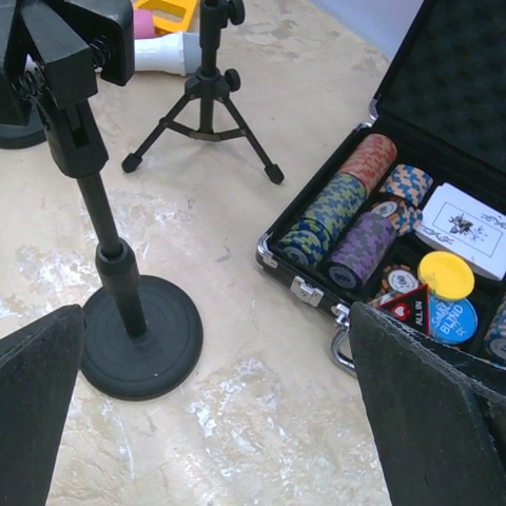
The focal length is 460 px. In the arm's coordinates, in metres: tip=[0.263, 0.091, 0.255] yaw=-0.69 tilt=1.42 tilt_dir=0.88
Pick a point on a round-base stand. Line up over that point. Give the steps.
Round-base stand: at (134, 368)
Going straight down, the gripper lands at: (201, 472)
Offset right in the picture ≈ -0.055 m
Offset up in the picture ≈ 0.074 m
Picture right, in the arm's axes = (cos(yaw), sin(yaw)) = (cos(-0.69), sin(-0.69)) = (0.771, -0.637)
Picture up, in the arm's axes = (-sin(yaw), cos(yaw)) = (0.637, 0.771)
Move = offset right · picture right + offset up · picture up = -0.055 · (0.771, -0.637) + 0.074 · (0.637, 0.771) = (0.005, 0.092) m
Goal = tip + move = (0.263, 0.091) + (0.005, 0.092) = (0.268, 0.183) m
Length of the move = √(0.005² + 0.092²) = 0.092 m
Lined up to begin with (within 0.02 m)? 0.092 ≥ 0.02, so no
